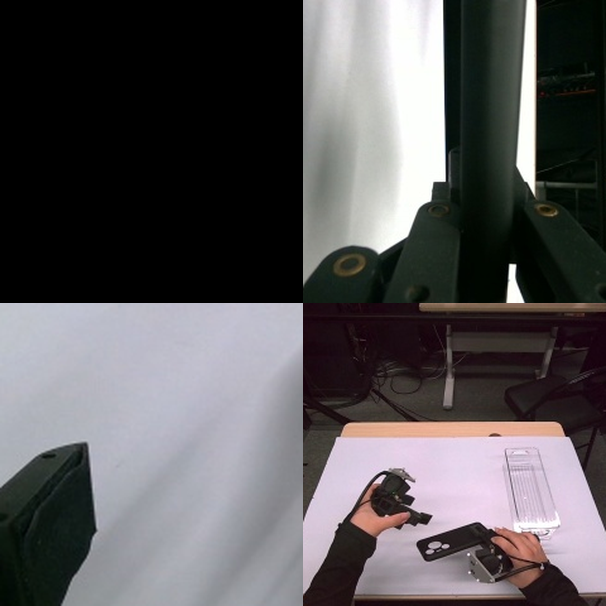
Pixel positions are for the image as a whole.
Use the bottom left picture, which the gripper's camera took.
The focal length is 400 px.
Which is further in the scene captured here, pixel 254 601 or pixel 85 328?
pixel 85 328

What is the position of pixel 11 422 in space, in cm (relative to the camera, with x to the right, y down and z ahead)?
(-6.5, -1.5, 20.3)

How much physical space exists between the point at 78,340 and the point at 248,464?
11.1cm

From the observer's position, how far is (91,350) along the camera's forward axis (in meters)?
0.22

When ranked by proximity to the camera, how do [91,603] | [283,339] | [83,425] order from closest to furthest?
[91,603]
[83,425]
[283,339]

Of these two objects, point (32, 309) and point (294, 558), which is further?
point (32, 309)

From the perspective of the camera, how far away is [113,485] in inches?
7.85

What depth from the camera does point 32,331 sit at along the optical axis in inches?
8.59

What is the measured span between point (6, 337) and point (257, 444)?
140 millimetres

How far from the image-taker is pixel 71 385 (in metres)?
0.21

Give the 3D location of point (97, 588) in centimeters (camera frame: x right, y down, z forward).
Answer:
(-2.4, 6.1, 18.5)

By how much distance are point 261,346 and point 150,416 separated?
0.08m

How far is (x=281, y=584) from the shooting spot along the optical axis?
0.633 ft

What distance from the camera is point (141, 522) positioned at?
0.20 m

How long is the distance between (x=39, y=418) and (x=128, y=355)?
0.186 ft

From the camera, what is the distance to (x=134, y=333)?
22.4 cm

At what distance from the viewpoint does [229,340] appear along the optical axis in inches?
9.05

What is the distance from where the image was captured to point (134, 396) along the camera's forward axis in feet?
0.70

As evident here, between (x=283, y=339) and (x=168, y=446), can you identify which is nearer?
(x=168, y=446)

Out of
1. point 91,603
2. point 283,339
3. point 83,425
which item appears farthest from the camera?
point 283,339

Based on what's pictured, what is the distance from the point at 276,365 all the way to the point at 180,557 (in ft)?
0.41

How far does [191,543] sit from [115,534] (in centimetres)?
3.7

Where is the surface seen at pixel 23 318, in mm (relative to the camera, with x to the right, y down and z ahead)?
(-64, -70, 220)
